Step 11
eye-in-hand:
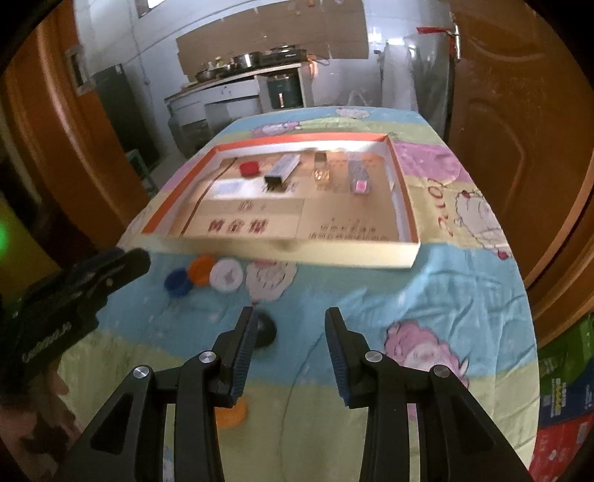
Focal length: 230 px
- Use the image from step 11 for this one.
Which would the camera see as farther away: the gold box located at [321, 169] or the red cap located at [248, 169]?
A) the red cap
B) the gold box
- A
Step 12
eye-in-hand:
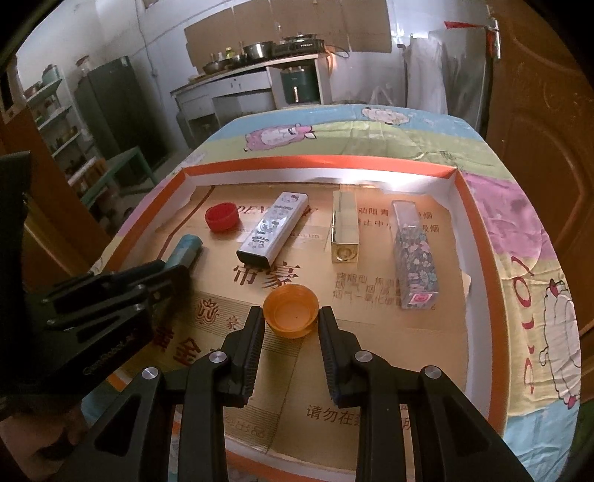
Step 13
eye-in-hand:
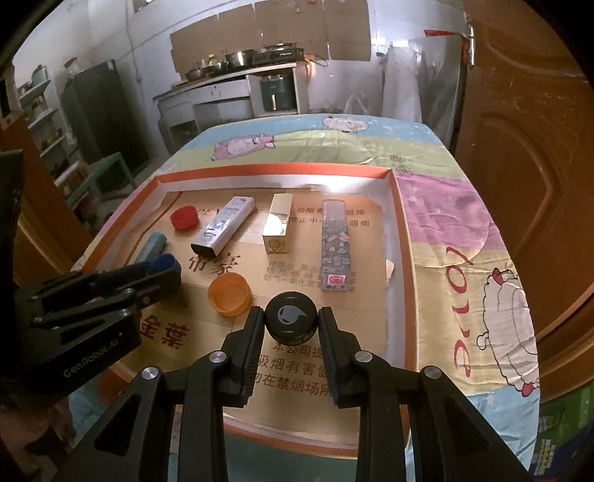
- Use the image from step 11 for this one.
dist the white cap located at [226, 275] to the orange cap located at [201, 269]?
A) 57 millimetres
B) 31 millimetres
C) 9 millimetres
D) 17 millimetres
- B
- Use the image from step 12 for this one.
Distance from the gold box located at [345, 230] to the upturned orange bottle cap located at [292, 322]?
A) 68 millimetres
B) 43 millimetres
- A
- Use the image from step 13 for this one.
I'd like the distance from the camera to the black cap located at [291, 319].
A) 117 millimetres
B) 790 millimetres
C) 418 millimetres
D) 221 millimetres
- A
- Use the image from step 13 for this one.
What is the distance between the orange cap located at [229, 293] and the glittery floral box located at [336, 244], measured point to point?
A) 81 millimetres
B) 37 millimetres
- A
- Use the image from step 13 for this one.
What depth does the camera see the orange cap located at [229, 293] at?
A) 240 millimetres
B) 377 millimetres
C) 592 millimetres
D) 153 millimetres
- D
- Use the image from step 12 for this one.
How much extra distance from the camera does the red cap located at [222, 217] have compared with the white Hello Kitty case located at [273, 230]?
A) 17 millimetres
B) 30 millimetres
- B
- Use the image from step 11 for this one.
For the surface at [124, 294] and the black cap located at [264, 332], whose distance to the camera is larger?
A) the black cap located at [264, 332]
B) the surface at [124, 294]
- B
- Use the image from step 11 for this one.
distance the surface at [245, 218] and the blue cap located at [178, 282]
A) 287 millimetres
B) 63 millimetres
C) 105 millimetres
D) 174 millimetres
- C
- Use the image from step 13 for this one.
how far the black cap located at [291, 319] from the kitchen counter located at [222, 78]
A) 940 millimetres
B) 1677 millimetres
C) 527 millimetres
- B
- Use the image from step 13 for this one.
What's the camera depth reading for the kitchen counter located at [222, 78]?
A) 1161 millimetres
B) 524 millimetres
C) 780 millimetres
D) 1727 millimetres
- A
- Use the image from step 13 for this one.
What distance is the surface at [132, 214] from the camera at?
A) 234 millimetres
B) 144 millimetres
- A
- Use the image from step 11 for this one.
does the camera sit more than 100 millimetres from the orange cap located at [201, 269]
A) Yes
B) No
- A
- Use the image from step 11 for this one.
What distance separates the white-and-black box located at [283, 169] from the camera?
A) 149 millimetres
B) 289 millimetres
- B
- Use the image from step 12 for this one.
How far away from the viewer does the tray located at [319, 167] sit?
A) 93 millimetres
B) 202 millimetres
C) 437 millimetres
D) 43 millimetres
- B
